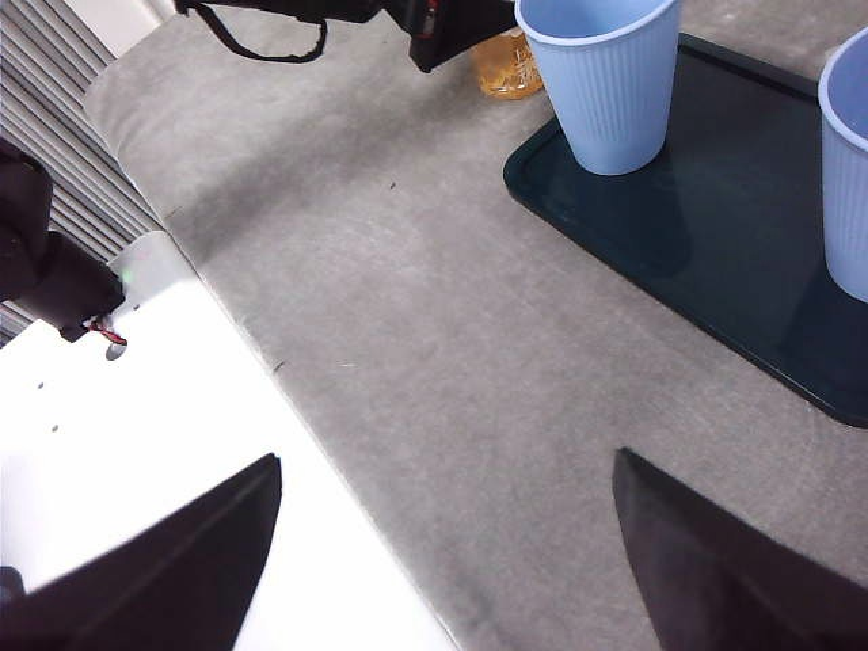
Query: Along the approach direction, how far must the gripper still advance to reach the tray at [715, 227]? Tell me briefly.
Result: The along-axis distance from the fingertips to the tray at [715, 227] works out to 228 mm.
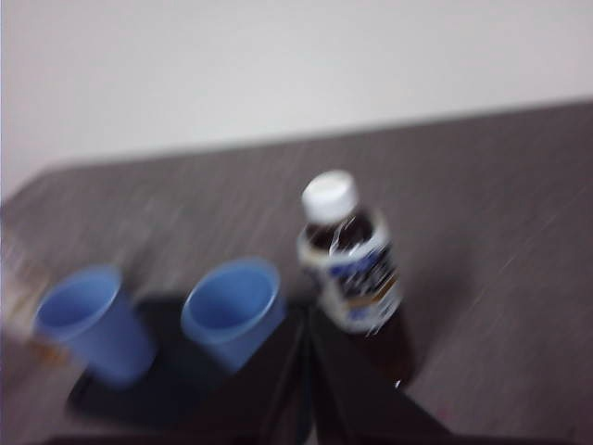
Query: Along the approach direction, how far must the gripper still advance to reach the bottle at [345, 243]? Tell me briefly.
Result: The along-axis distance from the fingertips to the bottle at [345, 243] works out to 134 mm.
